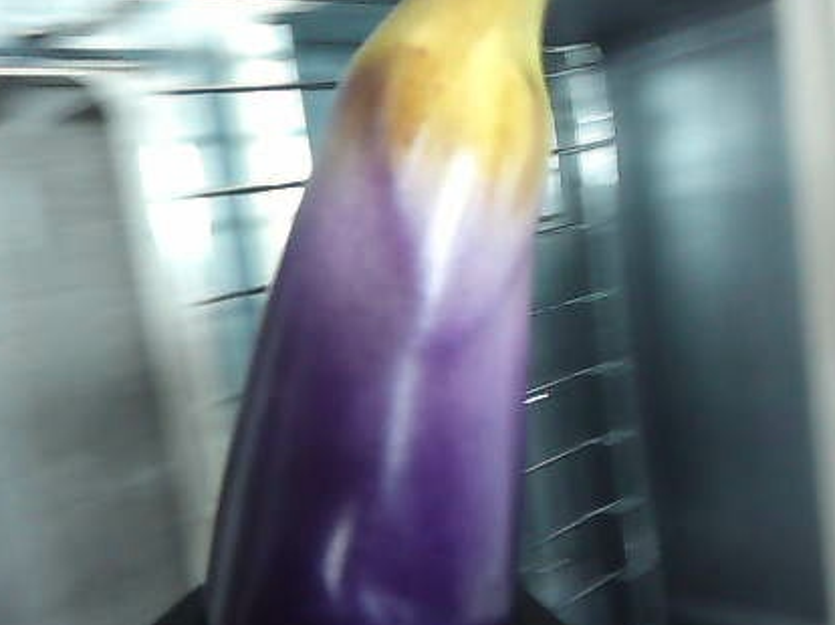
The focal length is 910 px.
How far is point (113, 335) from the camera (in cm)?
26.6
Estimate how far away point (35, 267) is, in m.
0.251
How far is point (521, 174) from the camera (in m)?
0.090
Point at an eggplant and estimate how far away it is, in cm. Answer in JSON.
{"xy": [362, 573], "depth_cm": 8.4}
